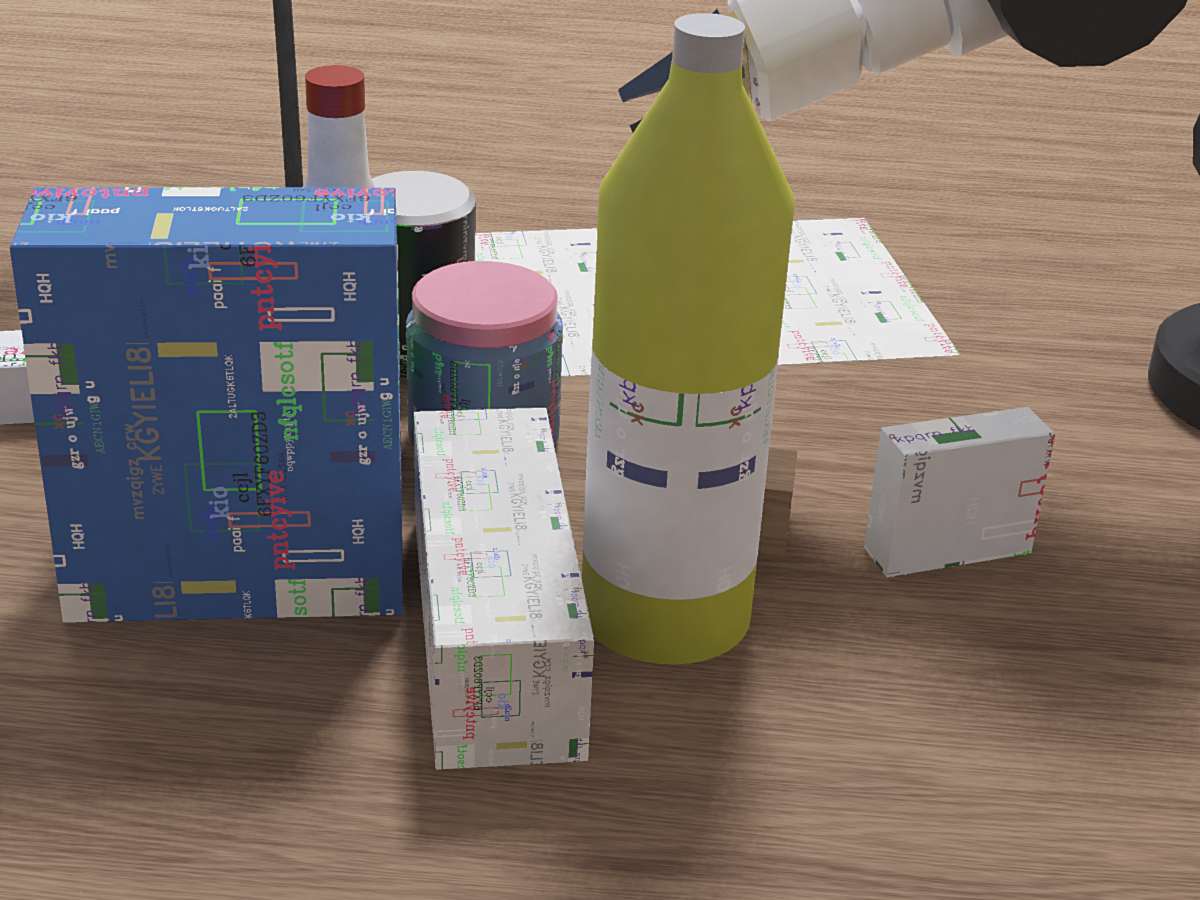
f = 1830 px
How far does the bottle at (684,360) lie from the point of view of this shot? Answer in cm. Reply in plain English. Estimated at 81.4 centimetres.
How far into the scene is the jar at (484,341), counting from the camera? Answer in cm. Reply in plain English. It's 99.7 centimetres away.
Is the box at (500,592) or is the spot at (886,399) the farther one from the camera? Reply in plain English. The spot at (886,399) is the more distant one.
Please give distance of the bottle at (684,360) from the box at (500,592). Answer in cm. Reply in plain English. Somewhere around 13.4 centimetres.
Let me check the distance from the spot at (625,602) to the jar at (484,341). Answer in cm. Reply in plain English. It's about 18.5 centimetres.
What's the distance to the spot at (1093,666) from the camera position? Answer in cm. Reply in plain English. 91.8 centimetres or so.
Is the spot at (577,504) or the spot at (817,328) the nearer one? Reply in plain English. The spot at (577,504) is in front.
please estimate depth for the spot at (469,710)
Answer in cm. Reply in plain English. I'd estimate 81.7 centimetres.
